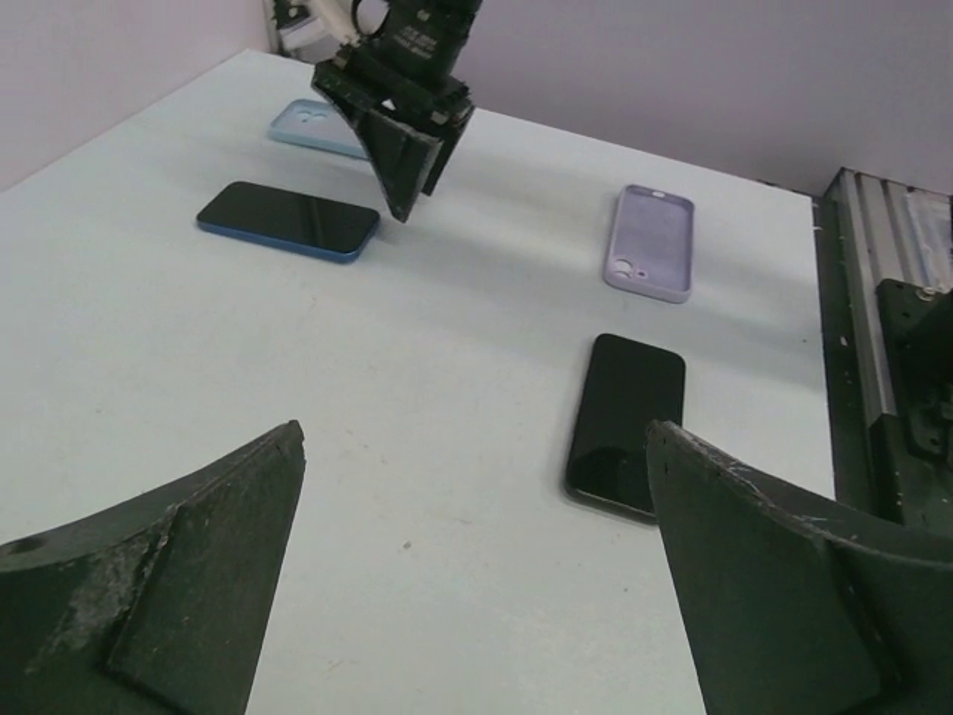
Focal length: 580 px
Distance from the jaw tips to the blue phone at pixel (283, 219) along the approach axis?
0.333 metres.
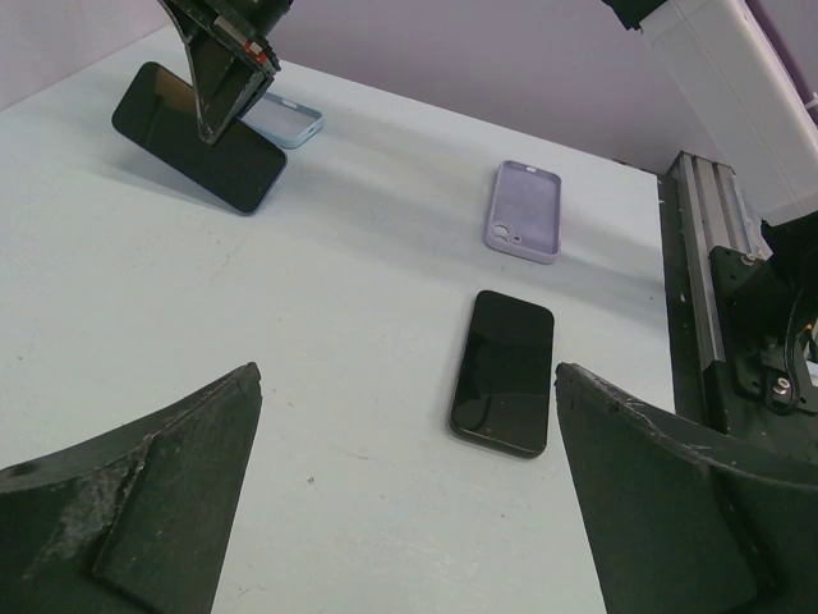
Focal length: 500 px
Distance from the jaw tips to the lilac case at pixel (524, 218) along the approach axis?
0.330 metres.
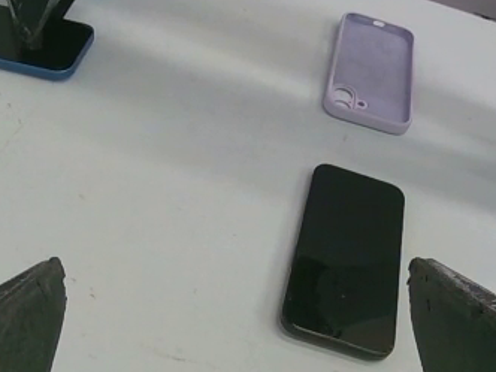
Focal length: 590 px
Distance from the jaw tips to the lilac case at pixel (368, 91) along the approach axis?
0.316 metres.
